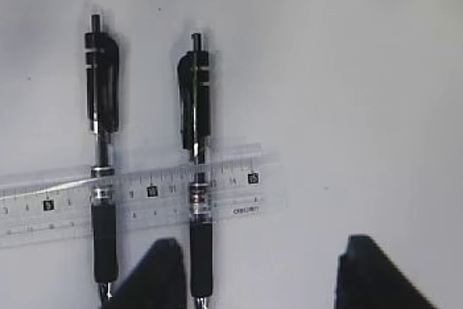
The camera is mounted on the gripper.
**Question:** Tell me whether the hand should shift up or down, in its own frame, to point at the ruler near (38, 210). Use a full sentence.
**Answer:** In the gripper's frame, the vertical direction toward the ruler near (38, 210) is down.

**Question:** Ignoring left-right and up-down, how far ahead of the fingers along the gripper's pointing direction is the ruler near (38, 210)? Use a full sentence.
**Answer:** For the fingertips to be even with the ruler near (38, 210), the arm must advance 17.6 cm.

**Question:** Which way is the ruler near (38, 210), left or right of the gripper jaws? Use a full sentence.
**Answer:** The lateral correction needed for the ruler near (38, 210) is to the left.

